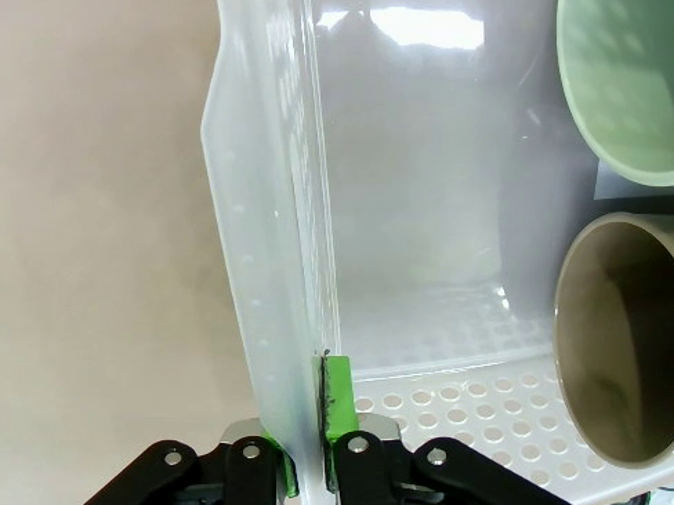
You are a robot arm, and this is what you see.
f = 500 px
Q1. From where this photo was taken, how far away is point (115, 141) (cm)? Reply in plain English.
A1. Seen from the camera, point (115, 141) lies at a depth of 15.4 centimetres.

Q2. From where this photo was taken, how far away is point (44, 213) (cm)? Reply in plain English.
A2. Seen from the camera, point (44, 213) lies at a depth of 16.5 centimetres.

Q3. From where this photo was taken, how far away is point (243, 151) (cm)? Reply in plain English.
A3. Seen from the camera, point (243, 151) lies at a depth of 7.8 centimetres.

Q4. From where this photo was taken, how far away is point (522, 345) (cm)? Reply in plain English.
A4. Seen from the camera, point (522, 345) lies at a depth of 21.6 centimetres.

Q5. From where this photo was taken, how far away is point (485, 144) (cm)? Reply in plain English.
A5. Seen from the camera, point (485, 144) lies at a depth of 17.1 centimetres.

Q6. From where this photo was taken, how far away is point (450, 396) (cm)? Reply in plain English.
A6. Seen from the camera, point (450, 396) lies at a depth of 20.5 centimetres.

